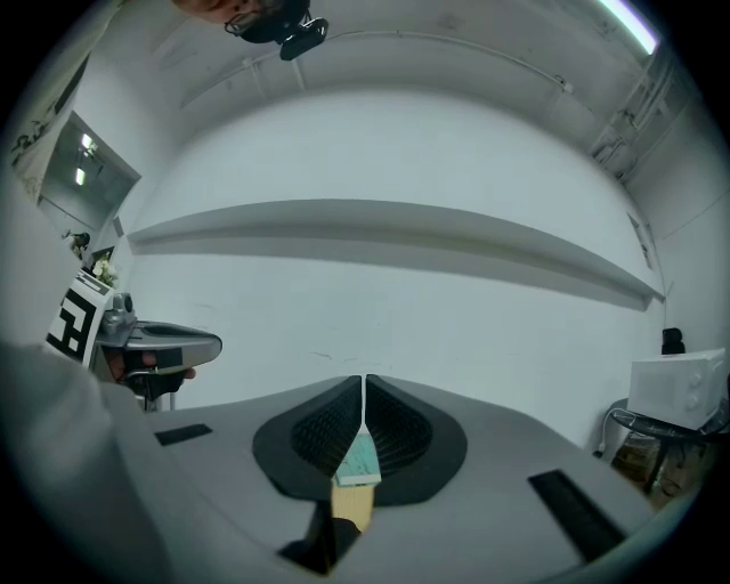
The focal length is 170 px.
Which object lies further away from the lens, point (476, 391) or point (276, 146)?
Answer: point (276, 146)
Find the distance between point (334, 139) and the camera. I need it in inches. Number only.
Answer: 22.6
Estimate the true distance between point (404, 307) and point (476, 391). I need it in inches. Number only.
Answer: 15.8
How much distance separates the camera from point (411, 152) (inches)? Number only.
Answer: 21.0
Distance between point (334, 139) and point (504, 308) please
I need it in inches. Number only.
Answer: 37.8
